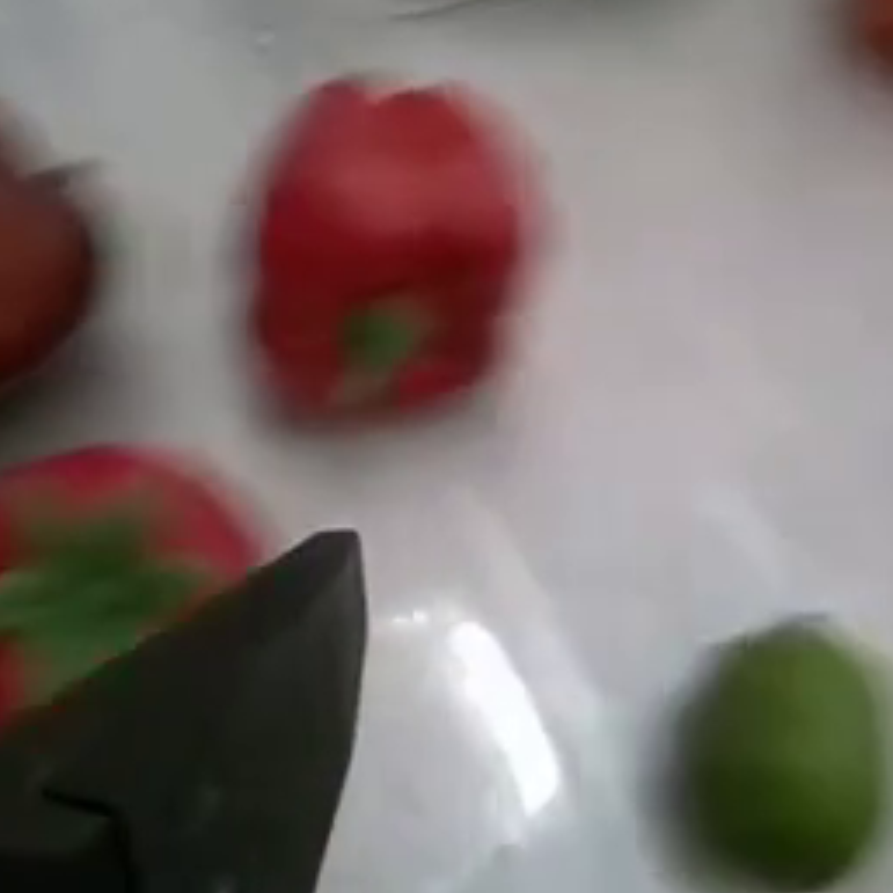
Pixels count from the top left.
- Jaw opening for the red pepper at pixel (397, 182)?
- It's about 5.8 cm across.
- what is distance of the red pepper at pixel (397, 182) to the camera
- About 24.0 cm.
